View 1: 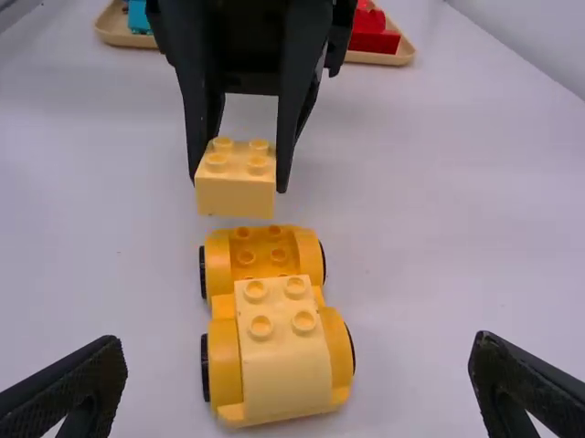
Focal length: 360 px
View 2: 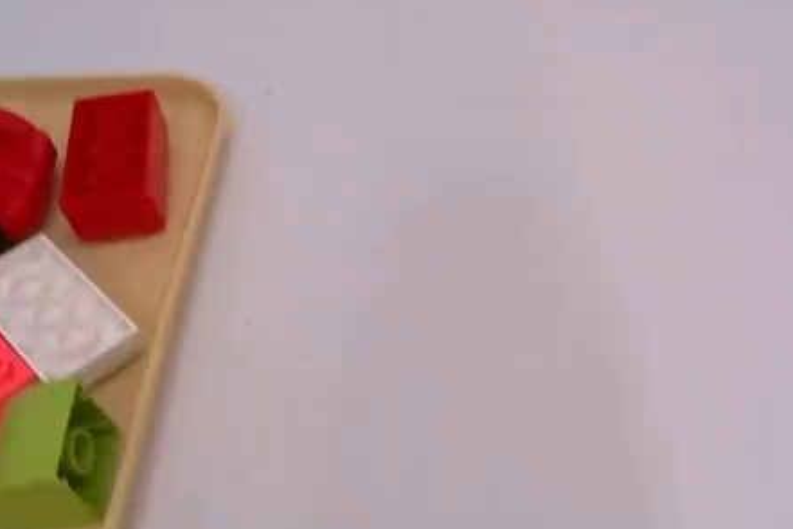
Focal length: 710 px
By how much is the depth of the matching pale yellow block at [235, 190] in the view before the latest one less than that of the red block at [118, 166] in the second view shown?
4.1 inches.
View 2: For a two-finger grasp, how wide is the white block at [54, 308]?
Approximately 1.3 inches.
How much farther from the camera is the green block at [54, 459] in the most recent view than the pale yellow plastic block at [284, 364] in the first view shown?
2.3 inches.
